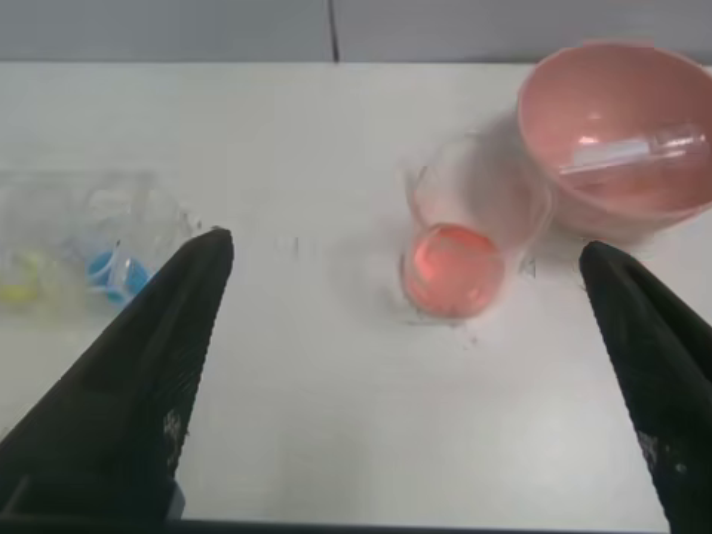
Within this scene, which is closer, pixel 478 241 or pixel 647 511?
pixel 647 511

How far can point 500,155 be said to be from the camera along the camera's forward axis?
15.44 inches

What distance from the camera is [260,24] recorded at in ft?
1.353

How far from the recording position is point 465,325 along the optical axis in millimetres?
332

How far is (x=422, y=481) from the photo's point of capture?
0.291 meters

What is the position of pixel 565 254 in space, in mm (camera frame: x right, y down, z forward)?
(155, -9, 351)

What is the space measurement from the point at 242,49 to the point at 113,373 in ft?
1.383

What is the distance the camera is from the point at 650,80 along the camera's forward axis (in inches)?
13.72

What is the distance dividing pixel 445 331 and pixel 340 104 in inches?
8.71

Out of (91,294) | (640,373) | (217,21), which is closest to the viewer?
(640,373)

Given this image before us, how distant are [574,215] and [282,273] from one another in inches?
8.12

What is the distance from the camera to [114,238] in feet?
1.029

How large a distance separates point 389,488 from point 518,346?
125mm

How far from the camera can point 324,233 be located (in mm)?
368

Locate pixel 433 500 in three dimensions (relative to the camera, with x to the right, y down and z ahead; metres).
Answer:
(0.047, 0.140, 0.286)

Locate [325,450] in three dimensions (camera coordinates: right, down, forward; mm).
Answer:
(-19, 115, 301)

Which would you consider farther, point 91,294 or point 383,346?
point 91,294

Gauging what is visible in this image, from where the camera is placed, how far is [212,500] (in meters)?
0.291

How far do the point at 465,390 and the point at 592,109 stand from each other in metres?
0.238

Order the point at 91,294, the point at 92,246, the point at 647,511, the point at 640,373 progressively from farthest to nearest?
the point at 91,294 → the point at 92,246 → the point at 647,511 → the point at 640,373

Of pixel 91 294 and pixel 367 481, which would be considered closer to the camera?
pixel 367 481

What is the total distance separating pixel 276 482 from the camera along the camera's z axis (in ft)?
0.965
